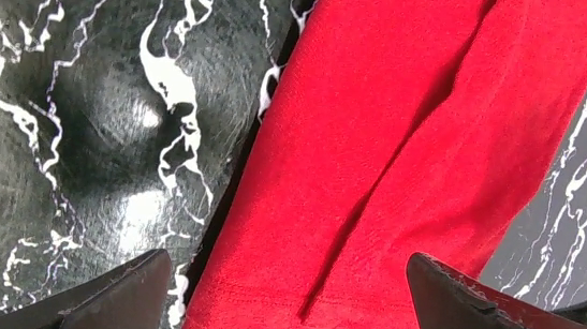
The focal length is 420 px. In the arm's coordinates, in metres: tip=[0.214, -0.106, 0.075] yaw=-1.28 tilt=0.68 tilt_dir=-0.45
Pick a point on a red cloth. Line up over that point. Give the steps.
Red cloth: pixel (440, 69)
Spot straight below the gripper: (227, 207)
Gap right in the image ≈ 0.119 m
Gap up in the image ≈ 0.062 m
Image right, in the arm's axes = (cos(yaw), sin(yaw)) = (cos(-1.28), sin(-1.28)) = (0.287, -0.958)
Image up, in the arm's axes = (-sin(yaw), cos(yaw)) = (0.958, 0.287)
Move = gap right × image right + gap up × image up = 0.119 × (0.287, -0.958) + 0.062 × (0.958, 0.287) = (0.094, -0.096) m
Goal = tip + move = (0.214, -0.106) + (0.094, -0.096) = (0.308, -0.202) m
Distance to move = √(0.094² + (-0.096)²) = 0.134 m
Lined up already (within 0.02 m)? 0.134 ≥ 0.02, so no
